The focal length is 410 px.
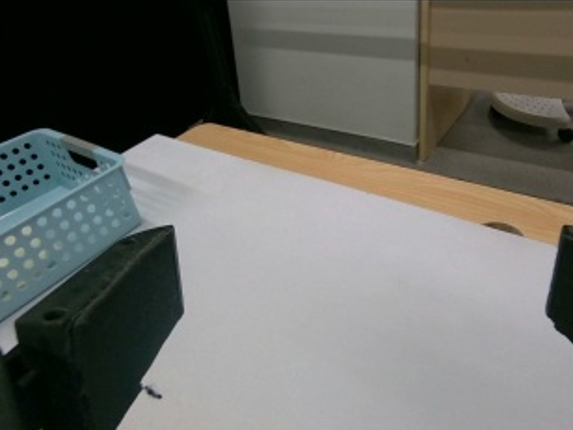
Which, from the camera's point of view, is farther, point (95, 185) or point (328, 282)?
point (95, 185)

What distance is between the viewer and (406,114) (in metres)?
1.497

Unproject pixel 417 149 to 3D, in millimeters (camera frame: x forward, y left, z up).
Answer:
(1559, -521, 258)

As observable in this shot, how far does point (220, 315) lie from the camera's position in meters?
0.362

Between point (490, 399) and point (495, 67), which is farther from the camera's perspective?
point (495, 67)

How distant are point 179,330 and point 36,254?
0.167 metres

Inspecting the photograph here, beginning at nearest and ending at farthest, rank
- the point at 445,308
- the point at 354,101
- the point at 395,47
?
the point at 445,308, the point at 395,47, the point at 354,101

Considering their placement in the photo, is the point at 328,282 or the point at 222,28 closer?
the point at 328,282

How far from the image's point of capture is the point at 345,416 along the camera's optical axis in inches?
10.65

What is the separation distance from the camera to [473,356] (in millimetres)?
284

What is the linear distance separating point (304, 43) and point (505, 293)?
1461 mm

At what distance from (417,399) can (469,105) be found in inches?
75.48

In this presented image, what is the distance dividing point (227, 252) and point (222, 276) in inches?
1.35

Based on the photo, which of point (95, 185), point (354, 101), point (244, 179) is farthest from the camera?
point (354, 101)

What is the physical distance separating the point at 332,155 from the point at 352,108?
1.116m

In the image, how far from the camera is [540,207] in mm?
422

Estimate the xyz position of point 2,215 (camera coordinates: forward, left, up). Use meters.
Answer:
(0.558, 0.364, 0.000)

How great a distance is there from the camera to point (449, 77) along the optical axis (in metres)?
1.347

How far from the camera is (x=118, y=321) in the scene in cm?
7.1

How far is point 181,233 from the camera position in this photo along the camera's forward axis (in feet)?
1.536

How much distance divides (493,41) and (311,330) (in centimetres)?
125.0

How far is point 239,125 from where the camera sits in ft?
5.354

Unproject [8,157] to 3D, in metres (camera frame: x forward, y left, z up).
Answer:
(0.550, 0.353, 0.074)
